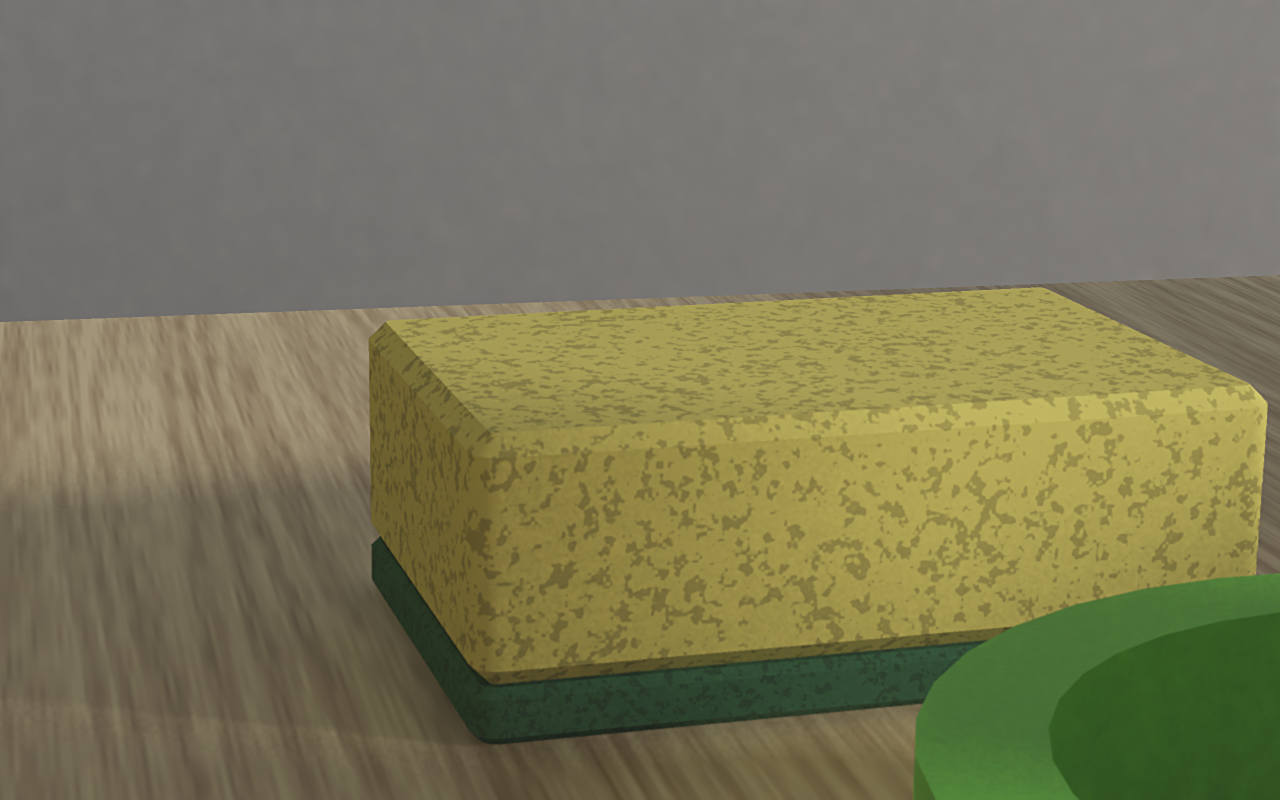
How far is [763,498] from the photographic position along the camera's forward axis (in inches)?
10.56

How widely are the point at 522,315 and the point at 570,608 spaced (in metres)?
0.057

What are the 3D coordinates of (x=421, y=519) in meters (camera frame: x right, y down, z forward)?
(-0.023, 0.013, 0.285)

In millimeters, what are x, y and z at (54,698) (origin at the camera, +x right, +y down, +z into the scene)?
(-61, 31, 279)

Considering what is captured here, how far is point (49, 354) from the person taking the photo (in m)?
0.429

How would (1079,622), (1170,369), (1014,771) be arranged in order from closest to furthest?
(1014,771) < (1079,622) < (1170,369)

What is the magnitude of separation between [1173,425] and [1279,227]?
275.0 cm

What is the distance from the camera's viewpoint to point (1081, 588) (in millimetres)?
281

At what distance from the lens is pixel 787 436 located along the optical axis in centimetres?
26.8

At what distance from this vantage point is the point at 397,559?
299 mm

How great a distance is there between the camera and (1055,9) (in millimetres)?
2966

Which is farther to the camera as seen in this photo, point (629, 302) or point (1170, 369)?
point (629, 302)

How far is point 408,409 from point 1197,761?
0.315ft

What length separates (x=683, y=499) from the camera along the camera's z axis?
26.6cm

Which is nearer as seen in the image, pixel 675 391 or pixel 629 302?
pixel 675 391

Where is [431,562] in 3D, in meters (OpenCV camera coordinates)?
(-0.022, 0.017, 0.281)

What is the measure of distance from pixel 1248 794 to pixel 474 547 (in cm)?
7.7

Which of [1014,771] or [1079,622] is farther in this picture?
[1079,622]

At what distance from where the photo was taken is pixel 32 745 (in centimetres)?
26.6

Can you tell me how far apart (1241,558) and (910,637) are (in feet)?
0.124

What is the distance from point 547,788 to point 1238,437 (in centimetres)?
8.3

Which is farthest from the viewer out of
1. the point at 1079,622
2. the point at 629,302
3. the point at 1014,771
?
the point at 629,302

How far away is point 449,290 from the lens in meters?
3.265
